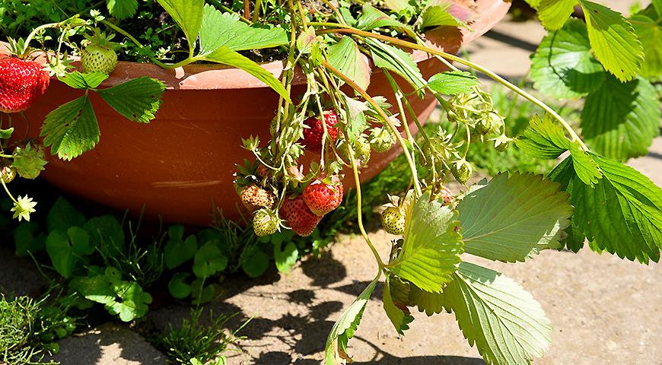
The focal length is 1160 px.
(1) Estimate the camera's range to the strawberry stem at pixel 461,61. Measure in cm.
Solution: 80.0cm
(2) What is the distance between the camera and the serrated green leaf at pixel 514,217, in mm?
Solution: 783mm
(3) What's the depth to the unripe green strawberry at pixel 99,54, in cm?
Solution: 75.0cm
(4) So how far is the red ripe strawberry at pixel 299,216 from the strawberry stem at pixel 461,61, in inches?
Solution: 6.2in
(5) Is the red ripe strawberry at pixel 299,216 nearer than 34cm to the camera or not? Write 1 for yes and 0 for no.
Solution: 0
